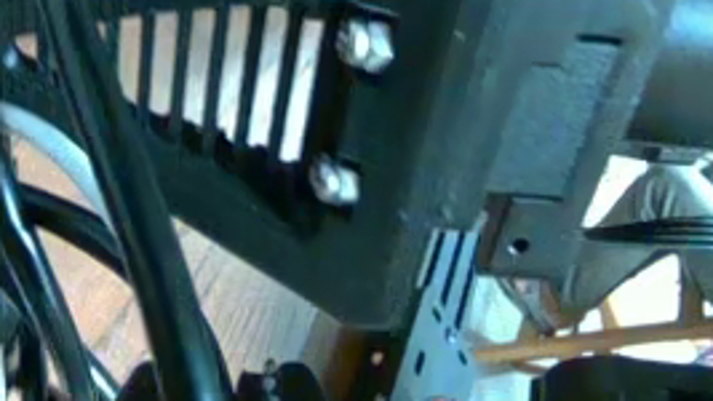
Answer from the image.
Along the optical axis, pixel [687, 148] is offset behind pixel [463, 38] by 6.0 centimeters.
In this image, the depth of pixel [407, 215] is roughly 11.2 centimeters.
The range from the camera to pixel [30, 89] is 11.6 centimeters.
